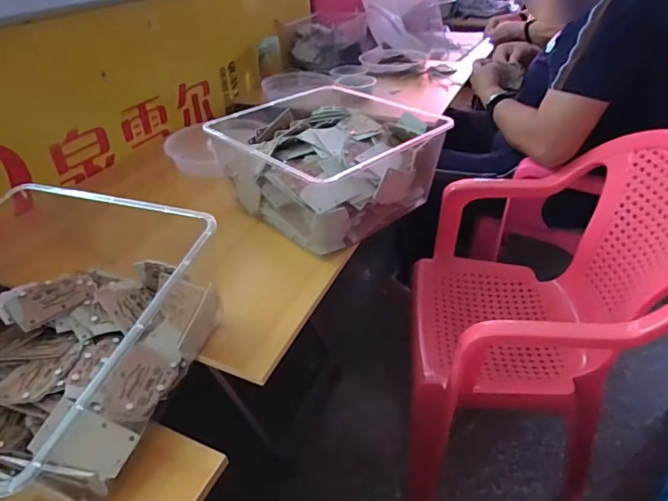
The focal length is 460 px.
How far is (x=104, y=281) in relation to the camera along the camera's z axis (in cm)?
60.4

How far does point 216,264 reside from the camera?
26.97 inches

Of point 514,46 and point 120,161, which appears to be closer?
point 120,161

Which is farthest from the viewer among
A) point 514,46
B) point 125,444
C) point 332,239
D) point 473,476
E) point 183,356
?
point 514,46

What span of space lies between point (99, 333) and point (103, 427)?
123mm

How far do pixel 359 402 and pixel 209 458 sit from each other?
724mm

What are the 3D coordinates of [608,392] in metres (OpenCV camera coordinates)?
(0.653, 0.337, 1.104)

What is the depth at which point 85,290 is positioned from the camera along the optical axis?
0.580 metres

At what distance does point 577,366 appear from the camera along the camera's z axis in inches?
30.45

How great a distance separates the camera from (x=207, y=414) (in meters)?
0.911

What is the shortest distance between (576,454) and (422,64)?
111.0 cm

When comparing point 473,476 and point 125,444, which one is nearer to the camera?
point 125,444

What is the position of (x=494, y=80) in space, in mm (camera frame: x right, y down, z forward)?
(363, -385, 1038)

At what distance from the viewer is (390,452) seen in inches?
43.48

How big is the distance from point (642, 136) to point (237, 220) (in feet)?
2.280

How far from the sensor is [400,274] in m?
1.349

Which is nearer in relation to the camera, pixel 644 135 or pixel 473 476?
pixel 644 135

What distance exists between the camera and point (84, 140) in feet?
2.932

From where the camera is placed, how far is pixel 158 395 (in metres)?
0.479

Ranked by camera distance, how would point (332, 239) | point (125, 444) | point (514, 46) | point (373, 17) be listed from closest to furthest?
point (125, 444) < point (332, 239) < point (514, 46) < point (373, 17)

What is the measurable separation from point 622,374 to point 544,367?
47.8 centimetres

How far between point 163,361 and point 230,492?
19.81 inches

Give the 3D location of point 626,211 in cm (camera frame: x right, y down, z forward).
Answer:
(50.8, -6.8, 80.3)
